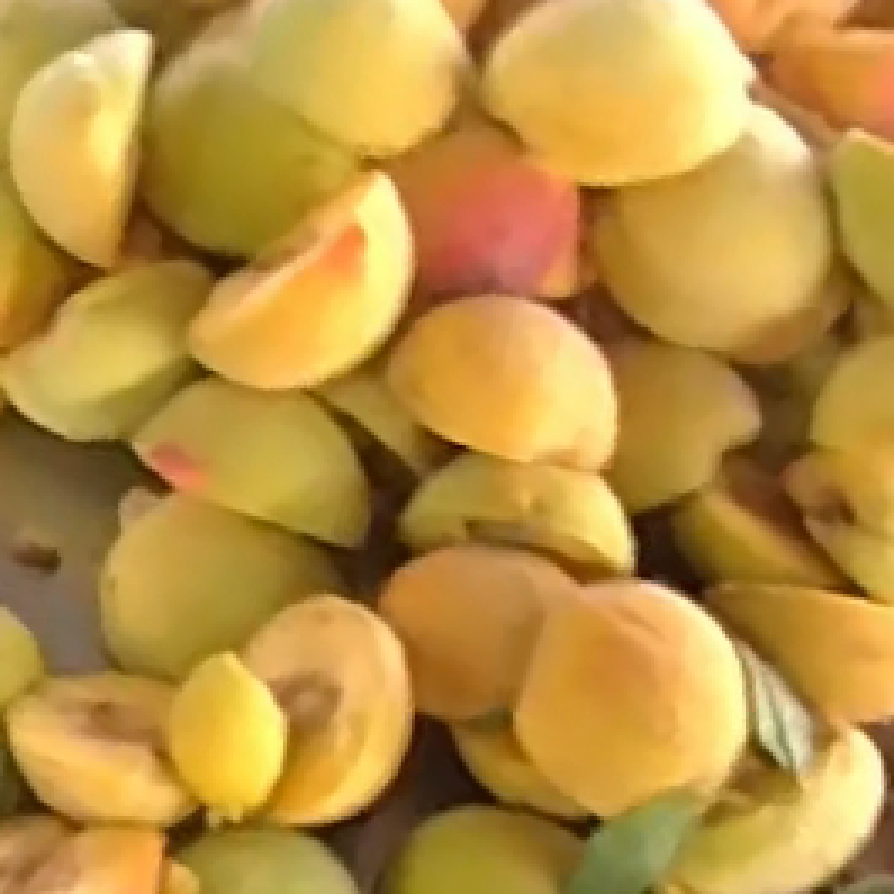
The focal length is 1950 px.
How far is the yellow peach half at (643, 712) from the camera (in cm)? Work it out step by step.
Edges: (622, 579), (622, 813)
Physical size ≈ 5.6 cm
Size in pixels = 813 - 579 = 234 px
Distance = focal length * physical size / size in pixels = 1950 * 5.6 / 234 = 46.7 cm
